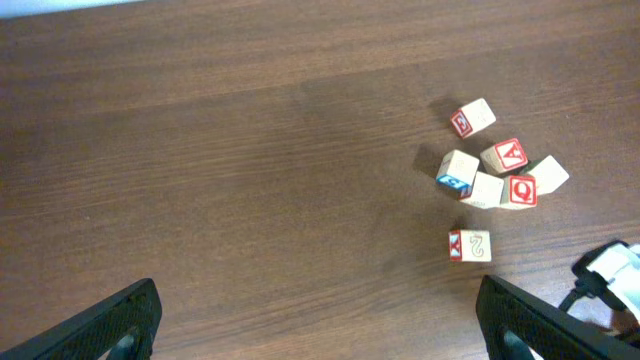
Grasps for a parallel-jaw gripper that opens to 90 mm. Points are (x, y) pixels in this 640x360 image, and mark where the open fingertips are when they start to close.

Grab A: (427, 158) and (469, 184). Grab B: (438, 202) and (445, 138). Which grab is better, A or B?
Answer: B

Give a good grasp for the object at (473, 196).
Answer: [[462, 147], [474, 223]]

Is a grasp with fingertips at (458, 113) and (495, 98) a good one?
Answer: No

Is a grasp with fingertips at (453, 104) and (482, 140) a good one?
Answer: Yes

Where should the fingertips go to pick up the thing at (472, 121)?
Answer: [[438, 130], [496, 116]]

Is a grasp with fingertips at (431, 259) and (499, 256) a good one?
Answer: Yes

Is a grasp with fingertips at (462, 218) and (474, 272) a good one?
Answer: Yes

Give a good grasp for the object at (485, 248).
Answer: [[460, 283], [472, 213]]

